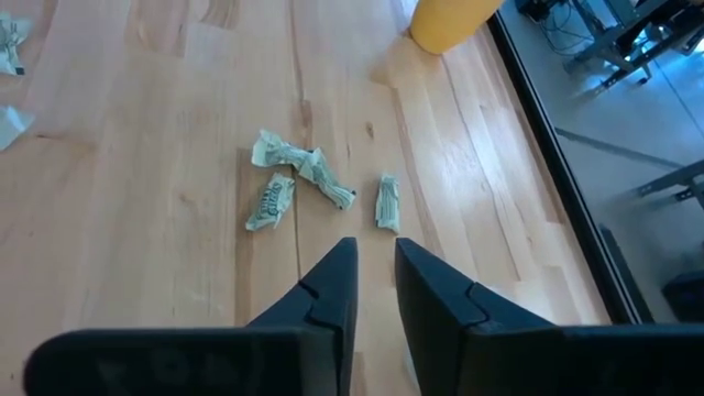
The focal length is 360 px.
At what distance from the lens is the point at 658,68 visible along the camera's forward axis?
3593 mm

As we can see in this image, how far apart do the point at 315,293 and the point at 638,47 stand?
4109 millimetres

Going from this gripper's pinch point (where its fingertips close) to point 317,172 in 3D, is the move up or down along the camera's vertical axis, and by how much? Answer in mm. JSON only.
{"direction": "up", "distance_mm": 37}

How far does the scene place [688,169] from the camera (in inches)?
97.57

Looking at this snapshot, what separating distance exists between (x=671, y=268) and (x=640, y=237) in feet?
0.89

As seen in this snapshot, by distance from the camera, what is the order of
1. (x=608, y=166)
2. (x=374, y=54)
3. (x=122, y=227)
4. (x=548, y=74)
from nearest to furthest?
(x=122, y=227)
(x=374, y=54)
(x=608, y=166)
(x=548, y=74)

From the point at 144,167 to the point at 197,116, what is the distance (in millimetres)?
59

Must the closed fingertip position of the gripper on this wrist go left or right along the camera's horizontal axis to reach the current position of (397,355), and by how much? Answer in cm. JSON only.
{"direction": "right", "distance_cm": 2.5}

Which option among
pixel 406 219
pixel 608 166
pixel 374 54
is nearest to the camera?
pixel 406 219

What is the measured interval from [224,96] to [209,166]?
6.9 centimetres

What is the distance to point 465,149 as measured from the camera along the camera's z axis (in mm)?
412

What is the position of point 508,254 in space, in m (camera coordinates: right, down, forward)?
(0.162, 0.060, 0.364)

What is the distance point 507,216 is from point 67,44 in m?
0.42

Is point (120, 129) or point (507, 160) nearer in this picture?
point (120, 129)

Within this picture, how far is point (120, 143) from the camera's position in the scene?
0.784 ft

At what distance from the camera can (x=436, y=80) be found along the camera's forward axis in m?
0.45

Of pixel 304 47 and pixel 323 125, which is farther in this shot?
pixel 304 47

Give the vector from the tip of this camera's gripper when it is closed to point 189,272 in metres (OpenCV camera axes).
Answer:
(-0.110, 0.029, 0.114)

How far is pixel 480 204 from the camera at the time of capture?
14.95 inches

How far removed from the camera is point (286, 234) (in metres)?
0.26

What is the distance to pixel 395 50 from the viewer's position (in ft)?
1.44

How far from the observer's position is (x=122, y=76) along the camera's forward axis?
0.26m

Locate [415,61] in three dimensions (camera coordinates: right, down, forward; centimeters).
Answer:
(8.2, -16.8, 44.7)

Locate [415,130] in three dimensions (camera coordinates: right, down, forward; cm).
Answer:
(7.1, -7.0, 38.6)

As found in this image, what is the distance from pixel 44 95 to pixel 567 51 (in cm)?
381.9

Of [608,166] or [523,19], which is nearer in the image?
[608,166]

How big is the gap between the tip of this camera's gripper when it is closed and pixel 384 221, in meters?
0.19
